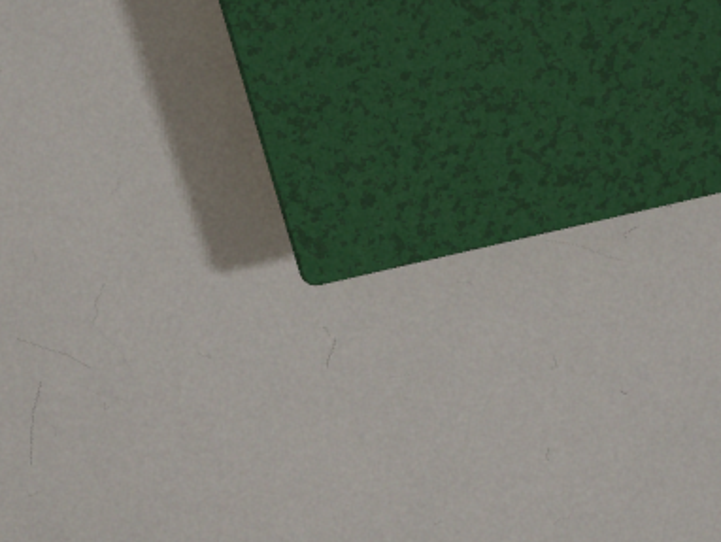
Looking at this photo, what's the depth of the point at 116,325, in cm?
26 centimetres.
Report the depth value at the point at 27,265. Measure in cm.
25 centimetres.
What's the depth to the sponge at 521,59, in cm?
21 centimetres.
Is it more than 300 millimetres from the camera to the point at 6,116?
No.
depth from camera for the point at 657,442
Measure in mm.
275 millimetres.
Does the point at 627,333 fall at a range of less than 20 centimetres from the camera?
No.
